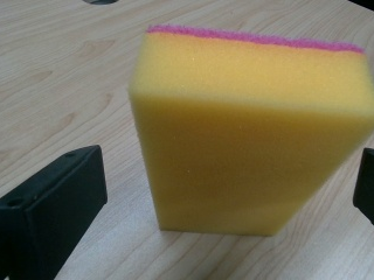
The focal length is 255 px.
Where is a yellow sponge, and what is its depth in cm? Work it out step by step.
Location: (254, 133)
Edge pixels: (136, 124), (356, 147)
Apparent size = sqrt((356 - 136)**2 + (147 - 124)**2) = 221 px
Real size ~ 6.6 cm
Distance from the camera = focal length * real size / apparent size = 255 * 6.6 / 221 = 7.6 cm
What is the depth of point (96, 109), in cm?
19.9
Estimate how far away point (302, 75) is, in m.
0.070
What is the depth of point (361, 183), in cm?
8.8
